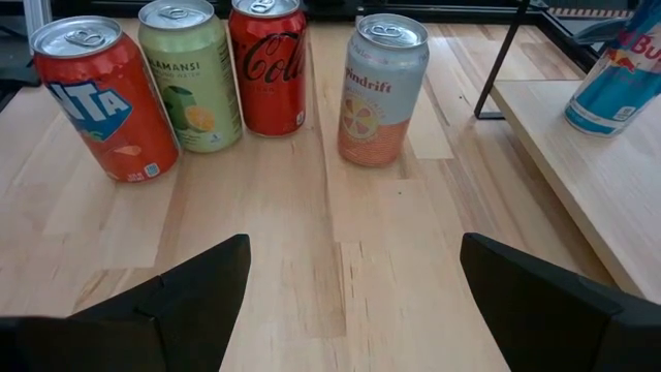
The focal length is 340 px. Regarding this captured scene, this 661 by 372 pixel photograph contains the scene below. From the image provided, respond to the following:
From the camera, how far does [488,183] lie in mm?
326

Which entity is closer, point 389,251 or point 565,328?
point 565,328

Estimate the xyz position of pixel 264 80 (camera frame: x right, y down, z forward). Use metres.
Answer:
(-0.055, -0.094, 0.290)

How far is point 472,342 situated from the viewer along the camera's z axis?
0.229 meters

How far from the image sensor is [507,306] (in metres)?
0.083

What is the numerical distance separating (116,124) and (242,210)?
0.114 meters

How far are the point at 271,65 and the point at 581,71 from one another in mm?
459

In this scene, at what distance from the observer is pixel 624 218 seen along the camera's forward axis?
0.250 m

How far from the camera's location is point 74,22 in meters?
0.233

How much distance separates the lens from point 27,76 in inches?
14.95

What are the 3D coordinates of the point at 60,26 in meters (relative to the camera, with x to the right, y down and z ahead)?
(-0.184, -0.112, 0.228)

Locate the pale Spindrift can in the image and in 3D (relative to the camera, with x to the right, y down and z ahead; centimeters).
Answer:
(381, 88), at (4.1, -7.7, 25.8)

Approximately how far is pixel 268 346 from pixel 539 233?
0.805 ft

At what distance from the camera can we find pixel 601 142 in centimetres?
30.5

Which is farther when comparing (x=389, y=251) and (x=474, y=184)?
(x=474, y=184)

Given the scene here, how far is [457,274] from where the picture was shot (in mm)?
262

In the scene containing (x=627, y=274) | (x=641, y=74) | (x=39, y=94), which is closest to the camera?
(x=627, y=274)

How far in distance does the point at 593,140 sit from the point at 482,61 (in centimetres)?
22.2
